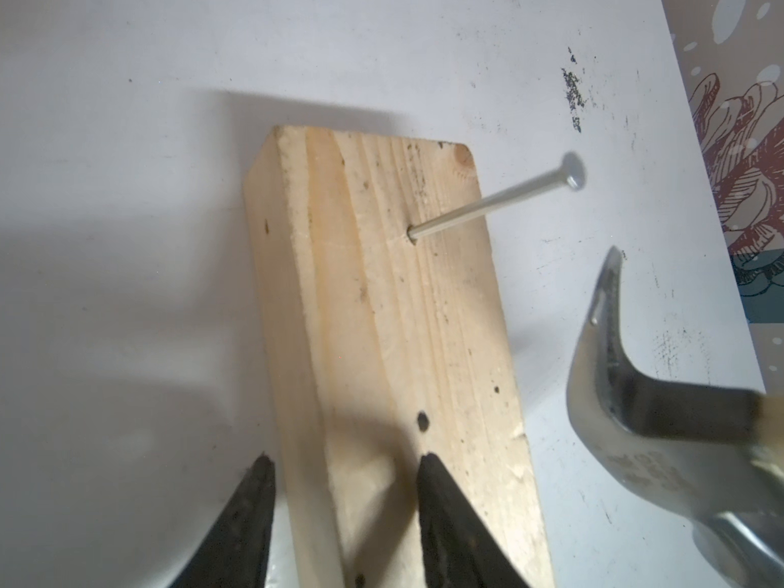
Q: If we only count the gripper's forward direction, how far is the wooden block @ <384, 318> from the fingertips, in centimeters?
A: Roughly 2.1 centimeters.
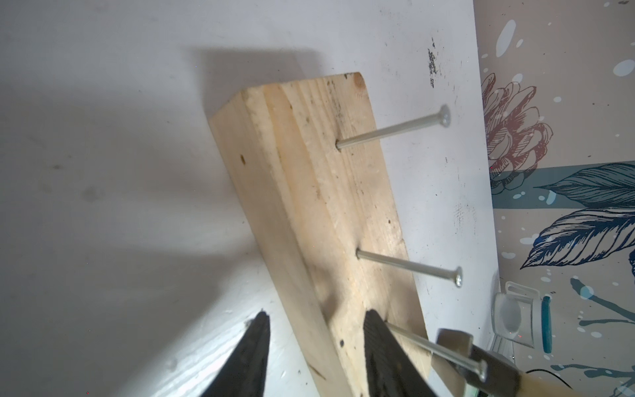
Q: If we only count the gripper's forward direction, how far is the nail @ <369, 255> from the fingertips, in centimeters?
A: Roughly 2.6 centimeters.
